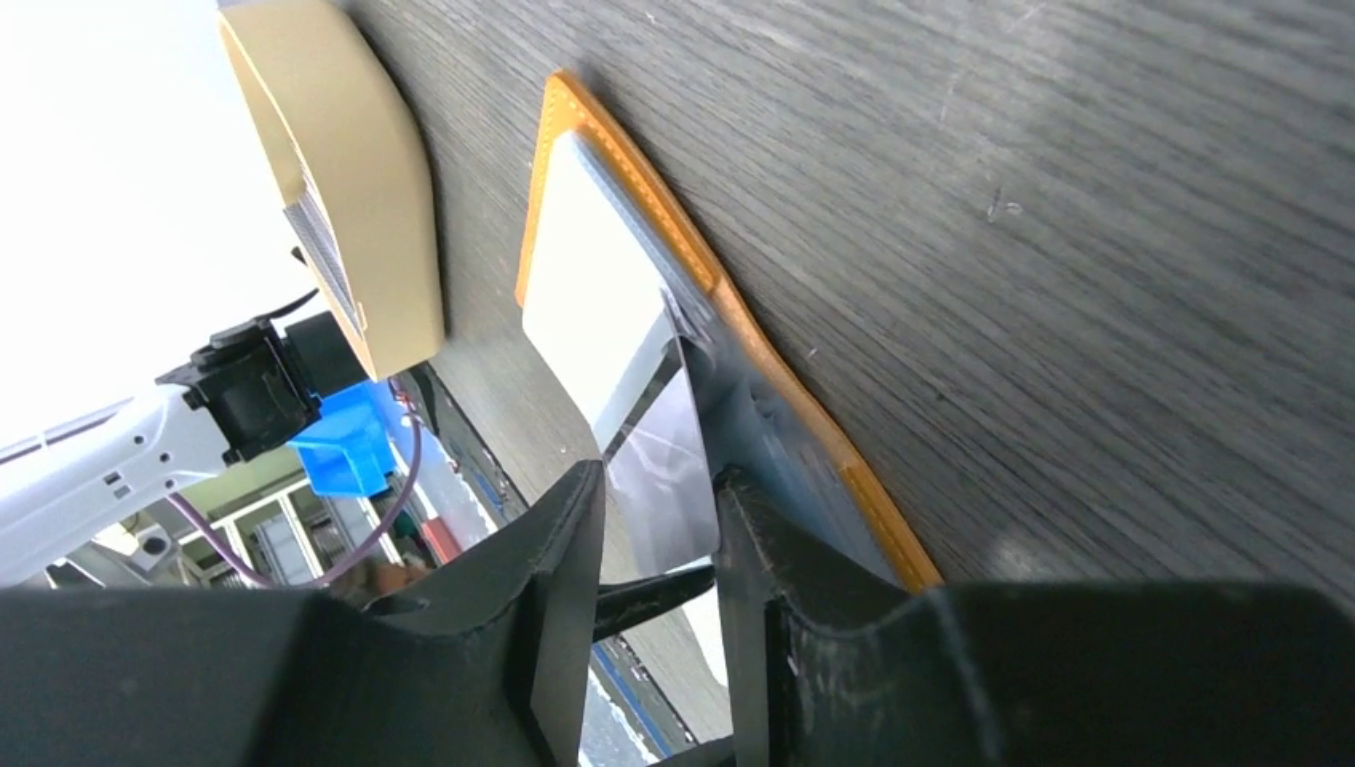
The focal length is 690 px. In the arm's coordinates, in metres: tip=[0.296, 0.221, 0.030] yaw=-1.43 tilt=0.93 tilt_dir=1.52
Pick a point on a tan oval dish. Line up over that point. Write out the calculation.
Tan oval dish: pixel (368, 208)
Where the gripper would land: (682, 460)
Error right in the image ≈ -0.168 m
Error up in the image ≈ -0.003 m
Image right, in the arm's axes = (cos(yaw), sin(yaw)) = (cos(-1.43), sin(-1.43)) = (0.140, -0.990)
Image up, in the arm's axes = (-sin(yaw), cos(yaw)) = (0.990, 0.140)
Move = error right * image right + error up * image up = -0.168 * (0.140, -0.990) + (-0.003) * (0.990, 0.140) = (-0.026, 0.166) m
Target = tip + move = (0.296, 0.221) + (-0.026, 0.166) = (0.270, 0.387) m
Length of the move = sqrt((-0.026)^2 + 0.166^2) = 0.168 m
Lined up to begin with (within 0.02 m)? 0.168 >= 0.02, so no
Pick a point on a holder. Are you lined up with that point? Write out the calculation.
Holder: pixel (759, 366)
Where the gripper would land: (682, 460)
Error right in the image ≈ 0.009 m
Error up in the image ≈ 0.026 m
Image right, in the arm's axes = (cos(yaw), sin(yaw)) = (cos(-1.43), sin(-1.43)) = (0.140, -0.990)
Image up, in the arm's axes = (-sin(yaw), cos(yaw)) = (0.990, 0.140)
Move = error right * image right + error up * image up = 0.009 * (0.140, -0.990) + 0.026 * (0.990, 0.140) = (0.027, -0.005) m
Target = tip + move = (0.296, 0.221) + (0.027, -0.005) = (0.323, 0.216) m
Length of the move = sqrt(0.027^2 + (-0.005)^2) = 0.027 m
Lined up (within 0.02 m)? 0.027 >= 0.02, so no
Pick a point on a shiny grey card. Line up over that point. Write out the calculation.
Shiny grey card: pixel (663, 464)
Where the gripper would land: (682, 460)
Error right in the image ≈ -0.007 m
Error up in the image ≈ -0.008 m
Image right, in the arm's axes = (cos(yaw), sin(yaw)) = (cos(-1.43), sin(-1.43)) = (0.140, -0.990)
Image up, in the arm's axes = (-sin(yaw), cos(yaw)) = (0.990, 0.140)
Move = error right * image right + error up * image up = -0.007 * (0.140, -0.990) + (-0.008) * (0.990, 0.140) = (-0.009, 0.006) m
Target = tip + move = (0.296, 0.221) + (-0.009, 0.006) = (0.287, 0.227) m
Length of the move = sqrt((-0.009)^2 + 0.006^2) = 0.011 m
Lined up to begin with (within 0.02 m)? 0.011 < 0.02, so yes
